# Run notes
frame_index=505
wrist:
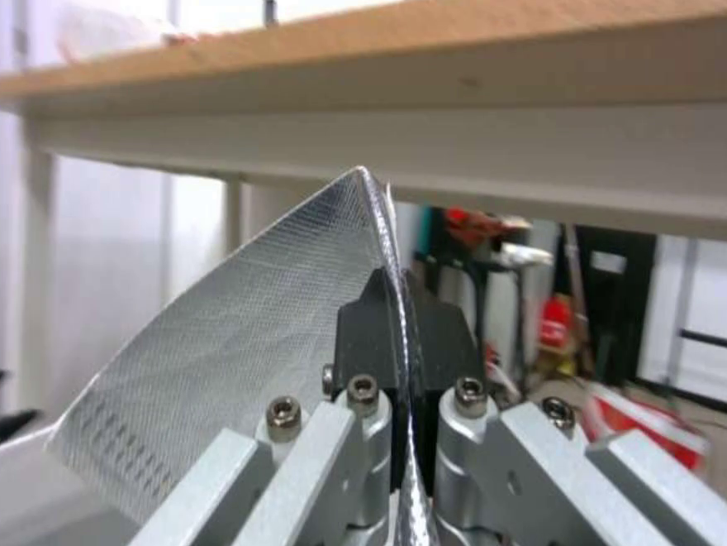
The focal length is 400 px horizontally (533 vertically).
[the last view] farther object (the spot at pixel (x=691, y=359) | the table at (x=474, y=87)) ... The spot at pixel (x=691, y=359)
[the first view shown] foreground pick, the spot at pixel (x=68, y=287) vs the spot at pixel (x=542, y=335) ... The spot at pixel (x=68, y=287)
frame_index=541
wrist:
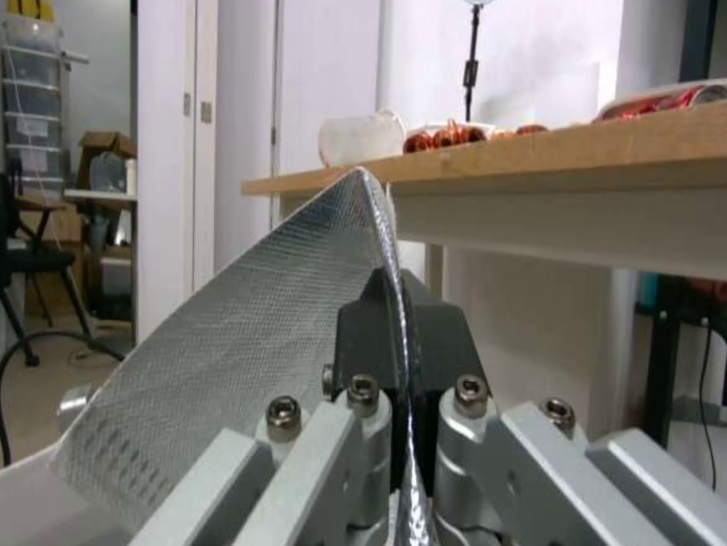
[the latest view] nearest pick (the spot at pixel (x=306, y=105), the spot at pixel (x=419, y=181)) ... The spot at pixel (x=419, y=181)
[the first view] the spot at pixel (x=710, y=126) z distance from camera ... 21.4 centimeters
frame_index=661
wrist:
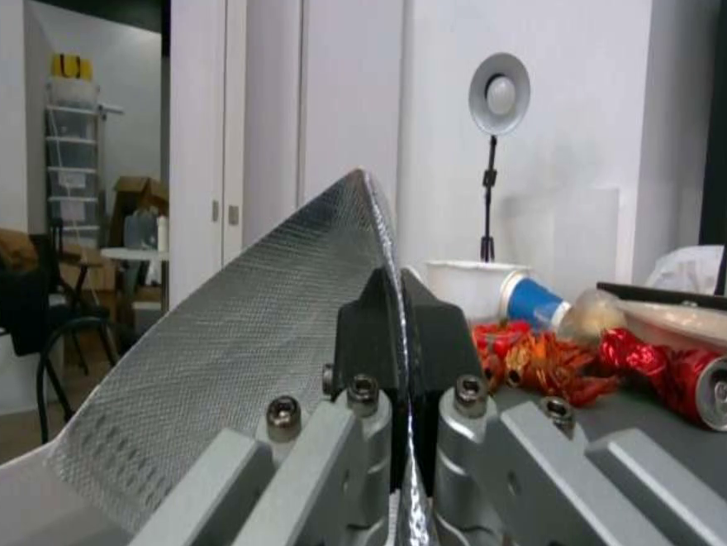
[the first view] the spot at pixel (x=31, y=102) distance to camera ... 53.9 centimeters
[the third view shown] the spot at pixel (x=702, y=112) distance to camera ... 92.6 centimeters
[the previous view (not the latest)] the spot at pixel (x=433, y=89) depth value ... 133.4 centimeters
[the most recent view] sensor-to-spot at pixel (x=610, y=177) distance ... 89.3 centimeters
